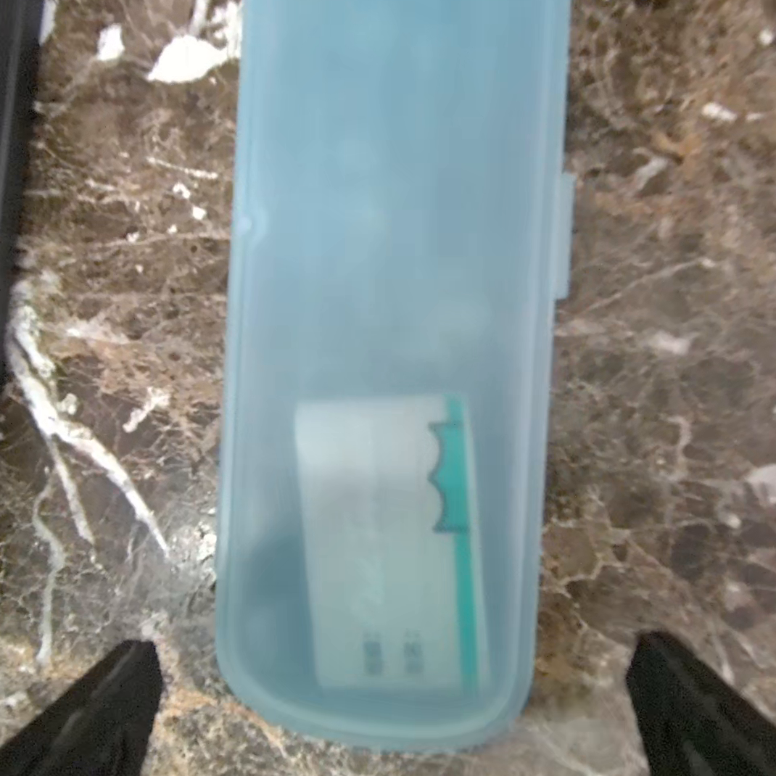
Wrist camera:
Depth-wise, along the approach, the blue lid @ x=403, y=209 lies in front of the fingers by 5.1 cm.
